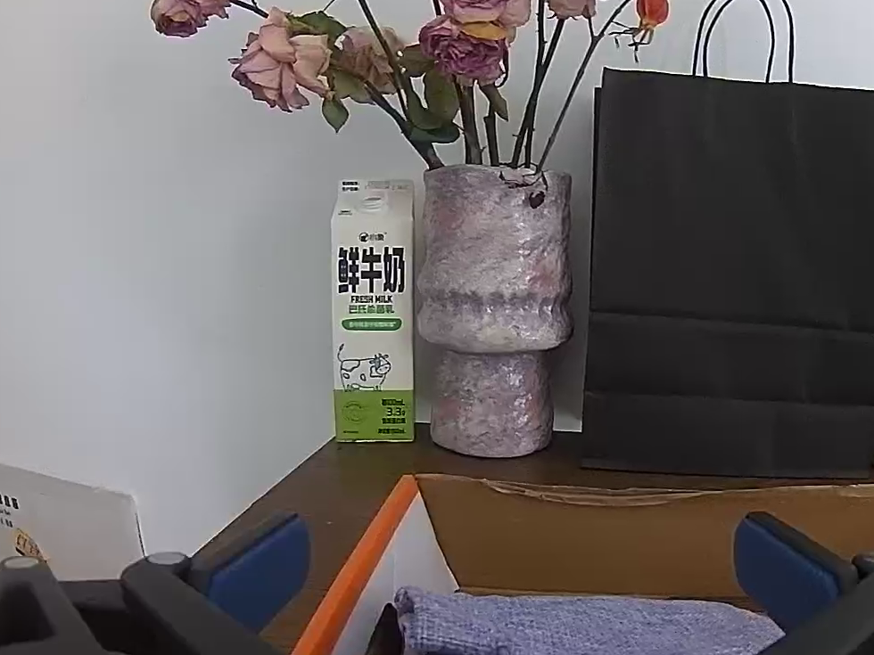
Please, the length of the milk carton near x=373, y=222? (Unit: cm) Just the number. 23.0
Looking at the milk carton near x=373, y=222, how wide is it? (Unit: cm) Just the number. 7.0
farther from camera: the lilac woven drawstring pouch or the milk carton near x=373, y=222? milk carton
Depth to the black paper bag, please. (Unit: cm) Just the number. 49.7
